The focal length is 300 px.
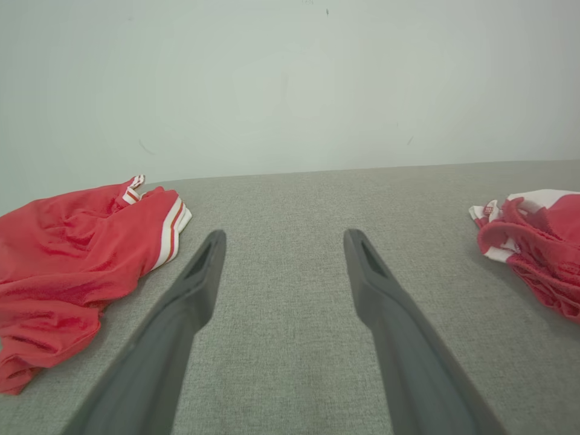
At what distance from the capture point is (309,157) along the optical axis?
0.679 meters

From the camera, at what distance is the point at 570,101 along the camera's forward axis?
0.645 m

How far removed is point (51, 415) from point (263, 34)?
0.627m

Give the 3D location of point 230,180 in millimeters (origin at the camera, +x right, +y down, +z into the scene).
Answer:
(-100, -61, 493)

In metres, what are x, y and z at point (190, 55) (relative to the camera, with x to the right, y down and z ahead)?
(-0.195, -0.316, 0.577)

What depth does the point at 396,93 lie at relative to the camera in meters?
0.626

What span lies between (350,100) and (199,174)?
37.0 cm

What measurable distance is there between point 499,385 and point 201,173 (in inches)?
25.16

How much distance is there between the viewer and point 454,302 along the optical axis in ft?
0.793

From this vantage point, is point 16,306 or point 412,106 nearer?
point 16,306

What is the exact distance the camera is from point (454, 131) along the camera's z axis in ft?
2.183

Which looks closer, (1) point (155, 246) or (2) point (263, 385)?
(2) point (263, 385)

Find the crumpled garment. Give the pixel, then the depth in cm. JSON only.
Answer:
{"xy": [69, 254], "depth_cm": 27.9}

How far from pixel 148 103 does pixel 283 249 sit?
50.0 centimetres

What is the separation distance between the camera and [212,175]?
687 millimetres

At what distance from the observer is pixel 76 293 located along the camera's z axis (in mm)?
227

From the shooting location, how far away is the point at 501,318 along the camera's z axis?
0.749 ft

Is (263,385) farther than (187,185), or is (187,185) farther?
(187,185)
